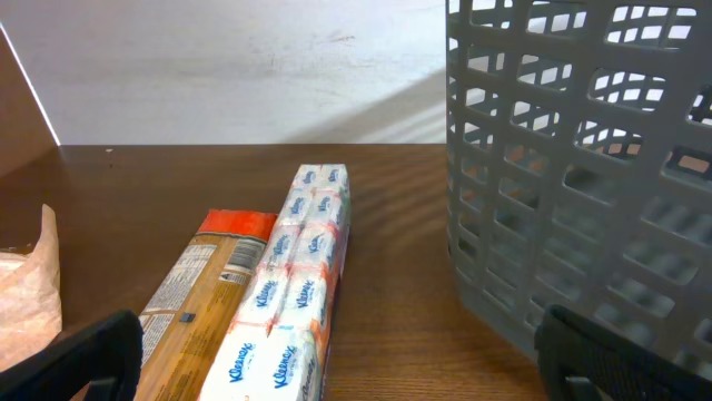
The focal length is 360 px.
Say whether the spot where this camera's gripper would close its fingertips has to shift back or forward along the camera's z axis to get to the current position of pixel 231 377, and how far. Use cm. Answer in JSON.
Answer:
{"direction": "forward", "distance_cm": 9.7}

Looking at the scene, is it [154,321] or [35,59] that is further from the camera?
[35,59]

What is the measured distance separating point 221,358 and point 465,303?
20.4 cm

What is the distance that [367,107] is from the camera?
23.89 inches

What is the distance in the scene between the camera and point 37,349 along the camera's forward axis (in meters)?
0.285

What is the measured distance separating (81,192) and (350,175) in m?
0.383

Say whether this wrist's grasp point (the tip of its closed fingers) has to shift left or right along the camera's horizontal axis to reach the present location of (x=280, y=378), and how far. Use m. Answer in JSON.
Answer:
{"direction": "left", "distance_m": 0.040}

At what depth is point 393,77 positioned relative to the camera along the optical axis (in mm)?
579

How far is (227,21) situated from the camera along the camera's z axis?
54.4 centimetres

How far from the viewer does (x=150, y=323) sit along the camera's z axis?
27.5 centimetres

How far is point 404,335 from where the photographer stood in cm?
29.7

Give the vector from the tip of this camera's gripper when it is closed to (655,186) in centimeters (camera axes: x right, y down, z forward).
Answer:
(12.5, -4.0, 5.3)

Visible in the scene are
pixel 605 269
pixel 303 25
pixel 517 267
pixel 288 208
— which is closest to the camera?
pixel 605 269

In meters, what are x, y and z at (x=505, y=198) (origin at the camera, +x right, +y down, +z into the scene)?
(0.091, -0.002, 0.222)

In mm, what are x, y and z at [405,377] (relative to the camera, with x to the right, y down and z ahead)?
(35, 130, 267)

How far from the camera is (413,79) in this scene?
58.0 centimetres

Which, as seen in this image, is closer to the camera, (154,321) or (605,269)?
(605,269)

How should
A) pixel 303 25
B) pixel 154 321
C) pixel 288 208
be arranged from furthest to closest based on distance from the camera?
pixel 303 25, pixel 288 208, pixel 154 321

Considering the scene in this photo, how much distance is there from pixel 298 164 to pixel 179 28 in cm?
27.6

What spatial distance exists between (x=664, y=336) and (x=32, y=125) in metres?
0.852

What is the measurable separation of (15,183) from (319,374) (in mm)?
588

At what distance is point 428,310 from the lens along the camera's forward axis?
0.319 m

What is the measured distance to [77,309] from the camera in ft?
1.062

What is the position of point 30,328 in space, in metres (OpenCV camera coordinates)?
(-0.258, 0.100, 0.282)

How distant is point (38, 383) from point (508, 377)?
0.281 m

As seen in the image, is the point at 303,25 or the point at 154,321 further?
the point at 303,25

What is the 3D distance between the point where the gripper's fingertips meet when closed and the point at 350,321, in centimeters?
22.7
